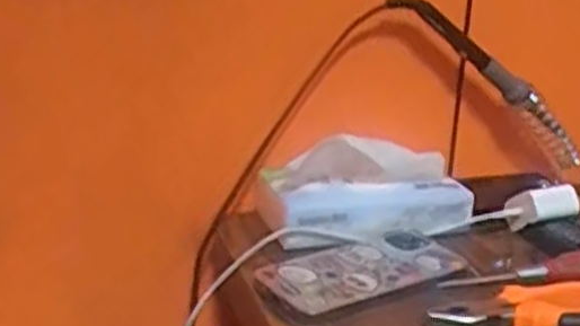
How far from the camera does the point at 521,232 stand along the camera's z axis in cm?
64.5

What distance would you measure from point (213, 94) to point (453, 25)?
0.187 m

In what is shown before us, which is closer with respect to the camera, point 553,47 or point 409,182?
point 409,182

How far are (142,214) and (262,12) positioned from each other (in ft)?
0.578

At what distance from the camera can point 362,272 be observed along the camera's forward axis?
0.566 metres

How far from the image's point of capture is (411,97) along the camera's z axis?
668 millimetres

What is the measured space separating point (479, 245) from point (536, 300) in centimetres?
12.5

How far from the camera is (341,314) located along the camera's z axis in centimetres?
53.5

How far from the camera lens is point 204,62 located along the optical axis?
57.3 centimetres

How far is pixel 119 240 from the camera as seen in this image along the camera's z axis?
2.178 feet

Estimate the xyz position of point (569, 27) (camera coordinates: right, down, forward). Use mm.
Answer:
(225, -109, 693)

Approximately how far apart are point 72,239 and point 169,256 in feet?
0.328

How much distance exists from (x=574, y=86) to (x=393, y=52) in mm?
176

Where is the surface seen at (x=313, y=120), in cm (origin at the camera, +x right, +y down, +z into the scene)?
(1.7, -3.1, 63.7)

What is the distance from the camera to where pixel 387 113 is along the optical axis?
2.192 feet

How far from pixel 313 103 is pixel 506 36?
0.172 meters

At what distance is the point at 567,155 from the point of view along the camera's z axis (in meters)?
0.696

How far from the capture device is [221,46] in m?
0.582

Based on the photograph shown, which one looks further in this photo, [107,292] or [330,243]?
[107,292]

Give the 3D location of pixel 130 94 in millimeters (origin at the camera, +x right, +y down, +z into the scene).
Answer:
(-95, -41, 525)
